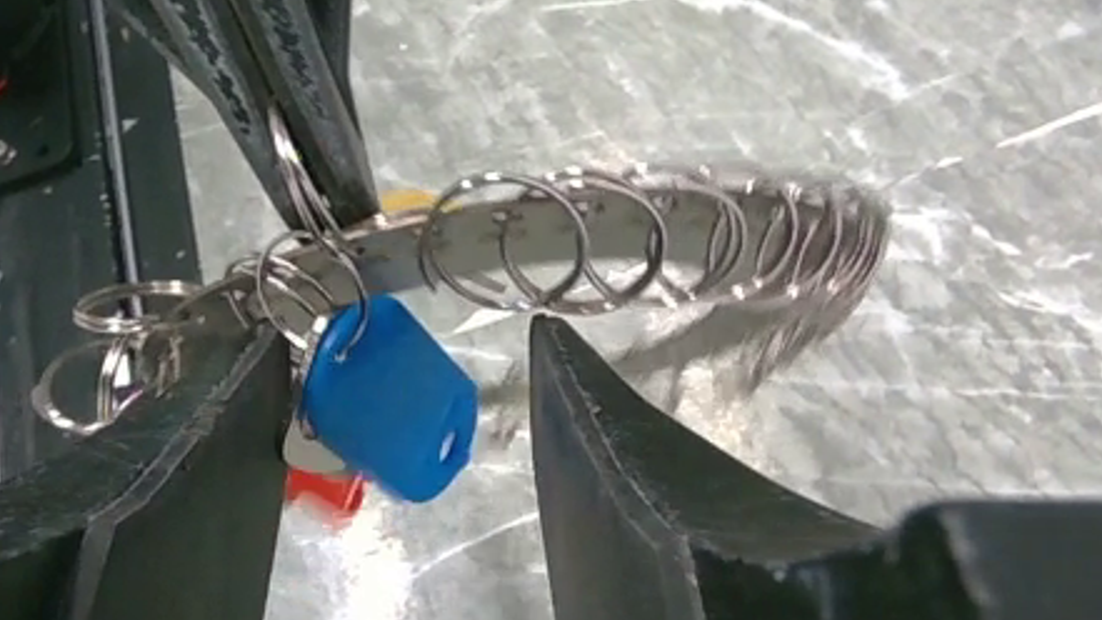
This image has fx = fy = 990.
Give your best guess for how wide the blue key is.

Roughly 22 mm

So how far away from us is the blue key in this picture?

Roughly 138 mm

